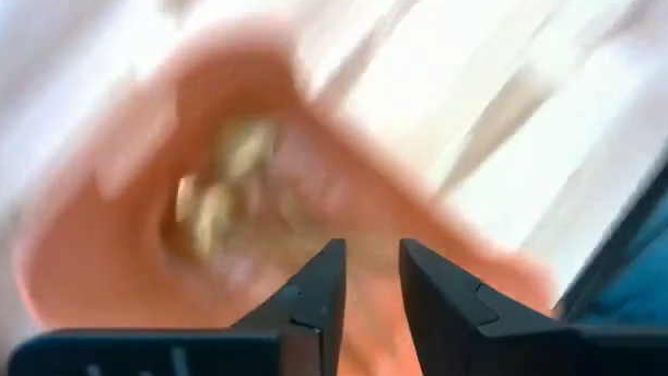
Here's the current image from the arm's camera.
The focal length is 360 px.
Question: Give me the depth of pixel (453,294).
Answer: approximately 2.7 inches

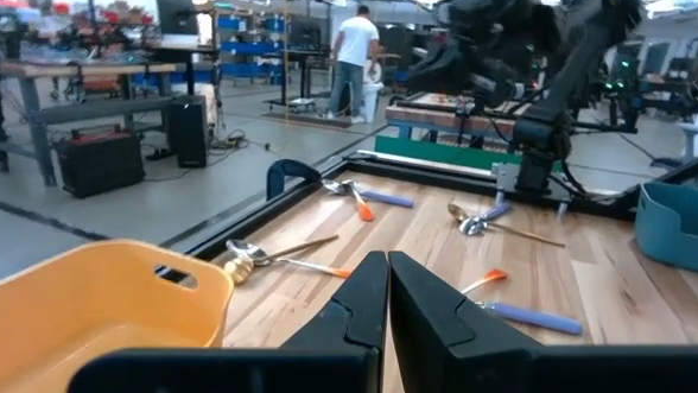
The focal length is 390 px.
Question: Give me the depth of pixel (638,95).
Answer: approximately 61.9 inches

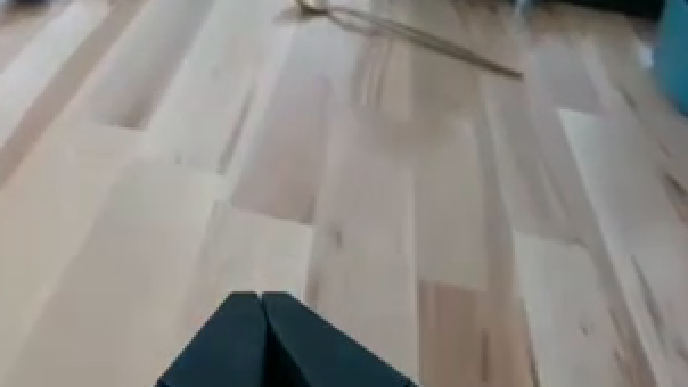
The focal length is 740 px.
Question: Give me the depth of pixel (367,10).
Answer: approximately 21.8 inches

